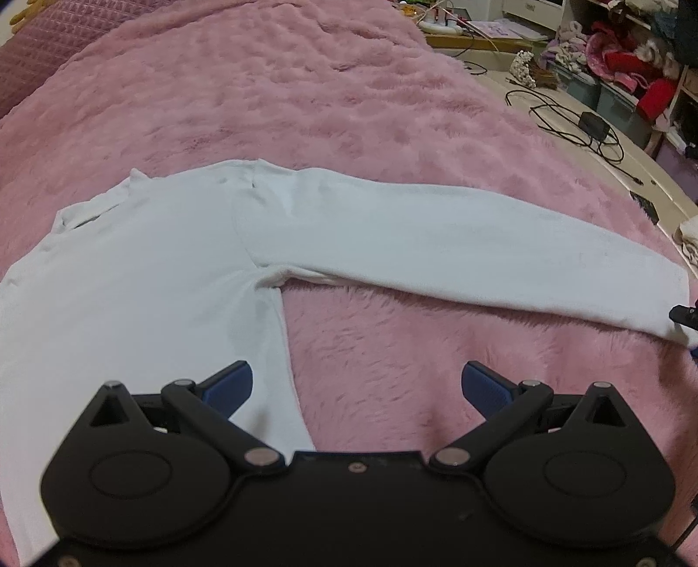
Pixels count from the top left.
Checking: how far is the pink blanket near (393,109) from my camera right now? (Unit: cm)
40.0 centimeters
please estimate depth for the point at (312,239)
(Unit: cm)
28.4 centimeters
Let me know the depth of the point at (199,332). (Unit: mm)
232 millimeters
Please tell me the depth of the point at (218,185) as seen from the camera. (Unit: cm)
32.9 centimeters
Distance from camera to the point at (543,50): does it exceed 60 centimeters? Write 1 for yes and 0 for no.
1
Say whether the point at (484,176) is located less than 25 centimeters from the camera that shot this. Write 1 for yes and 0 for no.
0
